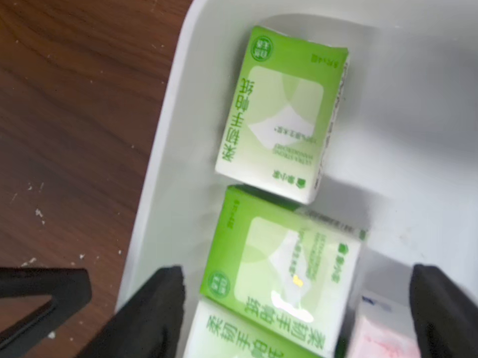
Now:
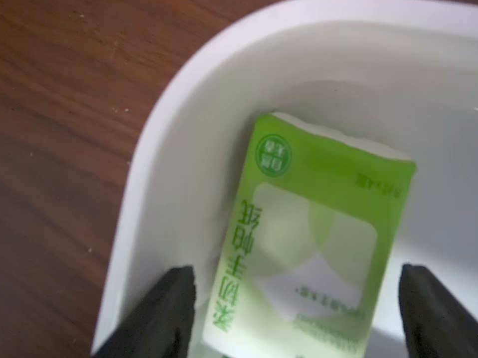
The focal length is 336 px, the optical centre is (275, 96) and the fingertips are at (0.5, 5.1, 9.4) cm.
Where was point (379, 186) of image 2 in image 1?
[324, 61]
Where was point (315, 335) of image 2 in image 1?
[286, 156]
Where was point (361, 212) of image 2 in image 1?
[314, 77]
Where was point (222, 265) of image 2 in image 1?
[229, 120]
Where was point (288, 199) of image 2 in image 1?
[270, 74]
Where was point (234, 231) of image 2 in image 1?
[236, 98]
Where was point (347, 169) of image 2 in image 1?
[306, 52]
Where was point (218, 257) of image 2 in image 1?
[226, 119]
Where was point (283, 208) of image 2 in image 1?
[267, 80]
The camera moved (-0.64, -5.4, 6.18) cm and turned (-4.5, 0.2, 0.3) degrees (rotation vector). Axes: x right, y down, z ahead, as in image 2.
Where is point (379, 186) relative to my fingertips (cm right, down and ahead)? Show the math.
Same point in image 1: (324, 61)
Lens distortion: small
Corrected for the turn = (324, 61) rotated by (4.5, -0.2, -0.3) degrees = (323, 34)
Disparity in y = 34 - 186 = -152 px
Pixels from centre = 34 - 96 = -62 px
Depth = (focal length * move down - pixels from centre * move ahead) / disparity = (336 * (-5.4) - (-62) * 6.18) / (-152) = (-1814.4 - (-383.16)) / (-152) = -1431.24 / (-152) = 9.4 cm
Right of the camera ≈ 2.9 cm
Down from the camera ≈ 2.3 cm
Offset = (right, down, depth) - fingertips = (2.9, 2.3, 9.4) - (0.5, 5.1, 9.4) = (2.4, -2.8, 0.0) cm
Would the fingertips close on that exact spot? no
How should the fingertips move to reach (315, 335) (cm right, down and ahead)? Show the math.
Same point in image 1: (286, 156)
Lens distortion: small
Corrected for the turn = (286, 156) rotated by (4.5, -0.2, -0.3) degrees = (285, 129)
Disparity in y = 129 - 335 = -206 px
Pixels from centre = 129 - 96 = 33 px
Depth = (focal length * move down - pixels from centre * move ahead) / disparity = (336 * (-5.4) - 33 * 6.18) / (-206) = (-1814.4 - 203.94) / (-206) = -2018.34 / (-206) = 9.8 cm
Right of the camera ≈ 1.2 cm
Down from the camera ≈ 6.5 cm
Offset = (right, down, depth) - fingertips = (1.2, 6.5, 9.8) - (0.5, 5.1, 9.4) = (0.7, 1.4, 0.4) cm
Would the fingertips close on that exact spot? maybe
